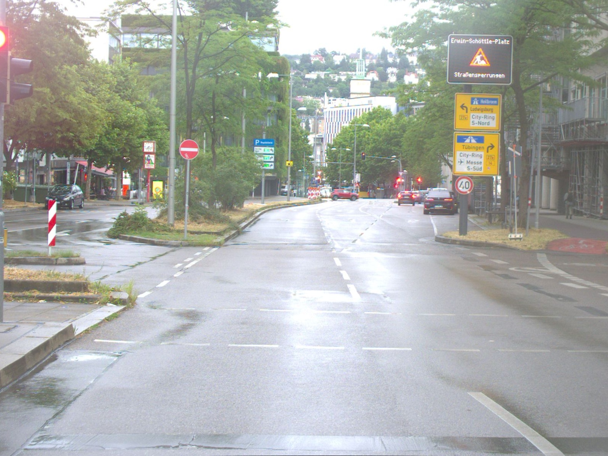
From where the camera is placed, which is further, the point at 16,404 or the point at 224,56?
the point at 224,56

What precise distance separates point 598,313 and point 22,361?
971cm

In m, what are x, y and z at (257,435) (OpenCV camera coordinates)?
(-0.31, 1.35, 8.53)

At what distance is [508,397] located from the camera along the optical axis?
33.7ft

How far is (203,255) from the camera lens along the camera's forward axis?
32.7 metres

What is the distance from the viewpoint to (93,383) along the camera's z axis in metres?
10.8

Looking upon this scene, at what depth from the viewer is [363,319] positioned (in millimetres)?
16772

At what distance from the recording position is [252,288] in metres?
22.1

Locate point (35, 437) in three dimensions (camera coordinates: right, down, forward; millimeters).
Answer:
(-1754, 1359, 8521)

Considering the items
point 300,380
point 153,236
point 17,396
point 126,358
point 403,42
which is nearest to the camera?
point 17,396

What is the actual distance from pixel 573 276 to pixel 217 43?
27.4 metres

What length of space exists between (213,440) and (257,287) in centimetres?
1410

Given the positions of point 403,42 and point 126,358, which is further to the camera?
point 403,42

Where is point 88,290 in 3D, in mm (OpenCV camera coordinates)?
(-2957, 859, 17883)

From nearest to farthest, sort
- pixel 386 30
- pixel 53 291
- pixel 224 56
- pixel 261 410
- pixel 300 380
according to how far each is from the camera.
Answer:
pixel 261 410
pixel 300 380
pixel 53 291
pixel 386 30
pixel 224 56

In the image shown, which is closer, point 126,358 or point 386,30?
point 126,358

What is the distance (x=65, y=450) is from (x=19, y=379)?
2656mm

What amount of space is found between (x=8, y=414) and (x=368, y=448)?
286 cm

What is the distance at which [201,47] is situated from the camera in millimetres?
50792

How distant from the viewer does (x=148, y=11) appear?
1875 inches

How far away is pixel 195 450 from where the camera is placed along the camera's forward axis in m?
8.01

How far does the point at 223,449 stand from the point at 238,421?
3.35ft

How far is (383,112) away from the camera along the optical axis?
42.9 metres
